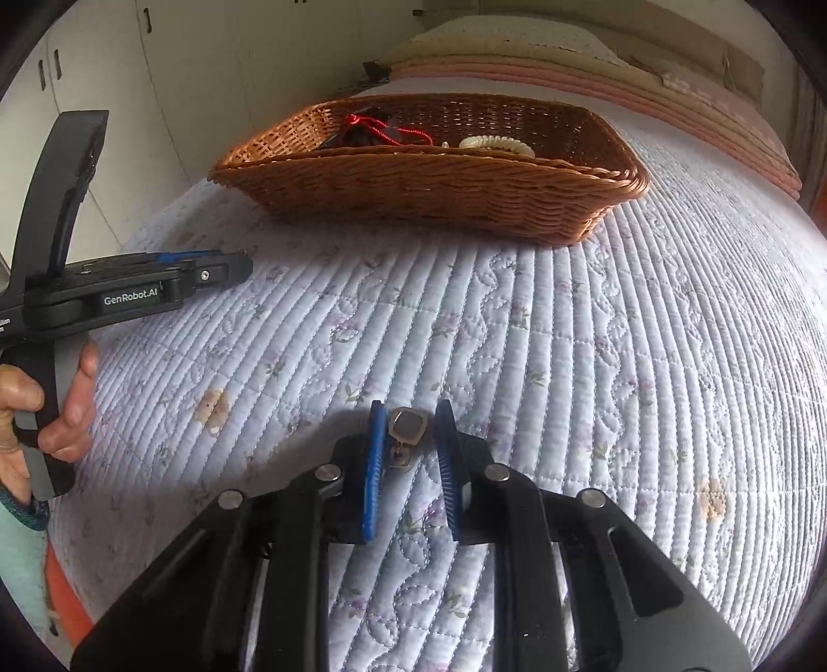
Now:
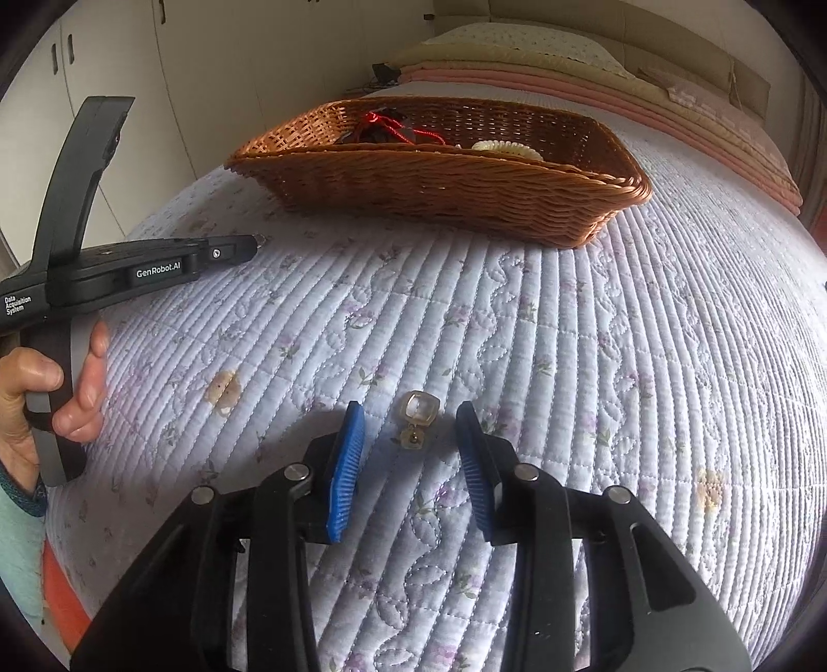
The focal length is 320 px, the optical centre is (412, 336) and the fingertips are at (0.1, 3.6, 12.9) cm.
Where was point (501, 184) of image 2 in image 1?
[488, 183]
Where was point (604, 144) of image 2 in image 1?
[598, 135]
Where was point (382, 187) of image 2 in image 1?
[366, 191]
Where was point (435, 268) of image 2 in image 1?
[423, 274]
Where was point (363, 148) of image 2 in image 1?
[344, 153]
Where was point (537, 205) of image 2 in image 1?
[526, 203]
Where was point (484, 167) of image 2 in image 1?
[469, 166]
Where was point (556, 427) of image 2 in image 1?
[550, 441]
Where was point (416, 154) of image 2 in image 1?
[399, 157]
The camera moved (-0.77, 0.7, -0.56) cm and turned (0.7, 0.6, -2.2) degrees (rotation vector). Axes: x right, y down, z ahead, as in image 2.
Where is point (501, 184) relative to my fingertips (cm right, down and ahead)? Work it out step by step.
Match in image 1: (488, 183)
Lens distortion: too large to triangulate
Depth by eye: about 14.4 cm
Right of the camera: about 4.5 cm
Down from the camera: about -7.7 cm
From the fingertips = (right, down, depth) - fingertips = (4.5, -7.7, 14.4) - (0.1, 3.6, 12.9) = (4.4, -11.3, 1.5) cm
Would the fingertips close on that exact spot? no
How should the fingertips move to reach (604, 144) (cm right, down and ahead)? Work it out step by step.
Match in image 1: (598, 135)
Lens distortion: too large to triangulate
Depth by eye: about 17.8 cm
Right of the camera: about 14.7 cm
Down from the camera: about -14.6 cm
From the fingertips = (right, down, depth) - fingertips = (14.7, -14.6, 17.8) - (0.1, 3.6, 12.9) = (14.6, -18.2, 4.9) cm
Would the fingertips close on that exact spot? no
